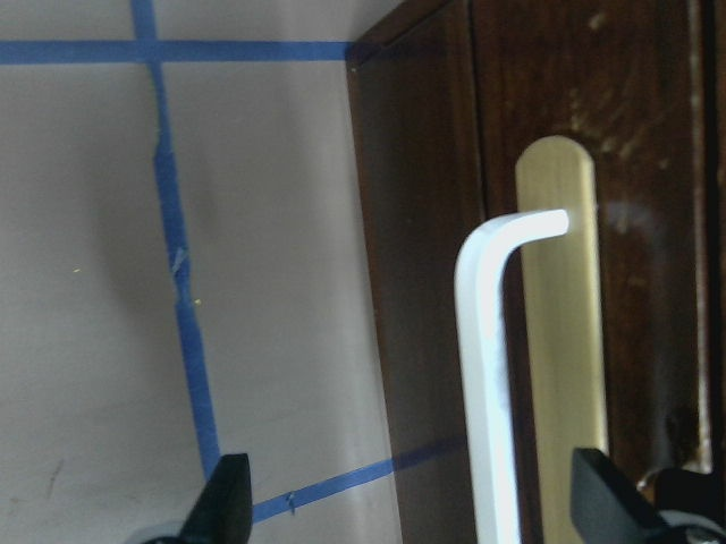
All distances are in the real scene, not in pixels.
the point at <596, 260>–the point at <196, 359> distance ... 213 millimeters
the point at <596, 260> or the point at <123, 138> farther away ... the point at <123, 138>
the point at <616, 349> depth (from camera) ... 154 millimeters
viewer distance to the point at <506, 404> ... 163 millimeters
the point at <305, 455> depth from viewpoint ... 317 millimeters
camera-to-point at <196, 359> distance ... 285 millimeters
distance from camera to the point at <284, 98> ... 285 millimeters
3D distance between the point at <616, 349> and the point at <506, 404> ... 36 millimeters
